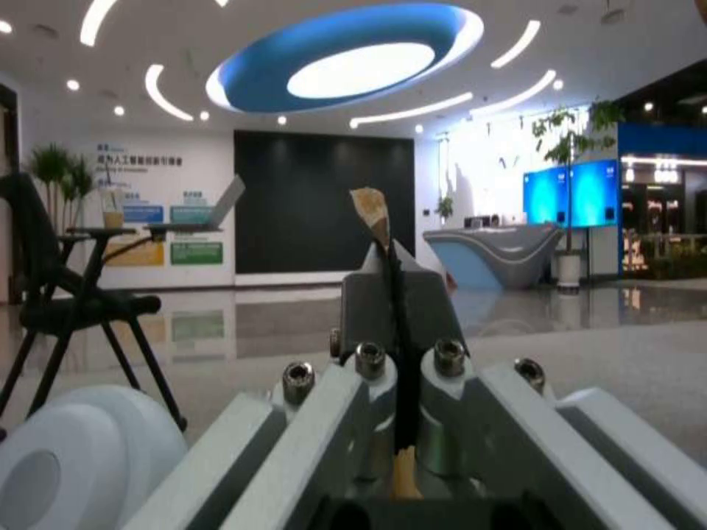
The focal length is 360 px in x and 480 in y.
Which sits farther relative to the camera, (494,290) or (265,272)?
(265,272)

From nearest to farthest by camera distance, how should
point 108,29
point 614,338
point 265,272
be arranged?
1. point 614,338
2. point 108,29
3. point 265,272

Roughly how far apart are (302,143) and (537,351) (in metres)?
5.05

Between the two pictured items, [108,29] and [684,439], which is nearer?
[684,439]

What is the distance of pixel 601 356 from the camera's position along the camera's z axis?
94.27 inches

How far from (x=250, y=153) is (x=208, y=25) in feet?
6.99

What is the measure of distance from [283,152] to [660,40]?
5.62m

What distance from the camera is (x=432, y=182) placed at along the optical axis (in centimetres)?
662.9

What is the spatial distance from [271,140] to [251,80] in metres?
1.14

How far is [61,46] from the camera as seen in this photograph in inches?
186.48

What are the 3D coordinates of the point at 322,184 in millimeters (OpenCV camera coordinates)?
(-622, -1064, 6496)

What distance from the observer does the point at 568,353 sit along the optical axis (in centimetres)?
249.5

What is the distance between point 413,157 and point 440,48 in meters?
2.08

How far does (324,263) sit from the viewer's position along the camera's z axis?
6449 mm

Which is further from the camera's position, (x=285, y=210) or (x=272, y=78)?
(x=285, y=210)

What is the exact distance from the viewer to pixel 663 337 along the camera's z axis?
2781mm

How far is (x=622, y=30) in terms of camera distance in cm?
442.8

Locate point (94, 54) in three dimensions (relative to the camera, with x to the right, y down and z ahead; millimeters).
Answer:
(-3612, -2149, 4851)

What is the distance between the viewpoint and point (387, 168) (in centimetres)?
662.0

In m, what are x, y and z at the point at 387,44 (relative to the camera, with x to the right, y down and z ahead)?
(0.415, -2.163, 4.706)

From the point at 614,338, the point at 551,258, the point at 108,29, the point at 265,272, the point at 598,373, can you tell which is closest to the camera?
the point at 598,373

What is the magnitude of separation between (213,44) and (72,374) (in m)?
3.63

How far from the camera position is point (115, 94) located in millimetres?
5692
